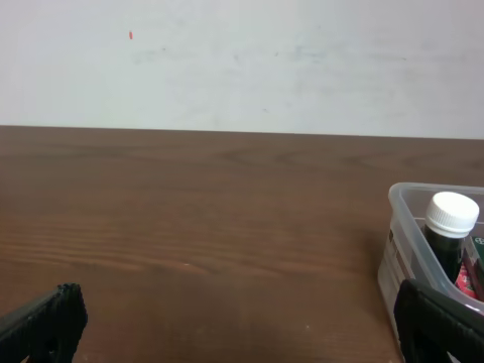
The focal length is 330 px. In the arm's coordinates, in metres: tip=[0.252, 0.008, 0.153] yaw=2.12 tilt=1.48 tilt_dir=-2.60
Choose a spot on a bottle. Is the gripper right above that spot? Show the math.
Bottle: at (453, 218)
Going straight down, the gripper lands: below the image
Gap right in the image ~ 0.151 m
Gap up in the image ~ 0.110 m
Image right, in the arm's axes = (cos(yaw), sin(yaw)) = (cos(2.12), sin(2.12)) = (-0.522, 0.853)
Image up, in the arm's axes = (-sin(yaw), cos(yaw)) = (-0.853, -0.522)
Move = gap right * image right + gap up * image up = 0.151 * (-0.522, 0.853) + 0.110 * (-0.853, -0.522) = (-0.173, 0.071) m
Goal = tip + move = (0.252, 0.008) + (-0.173, 0.071) = (0.079, 0.079) m
Distance to move = sqrt((-0.173)**2 + 0.071**2) = 0.187 m
Lined up (within 0.02 m)? 0.187 >= 0.02, so no
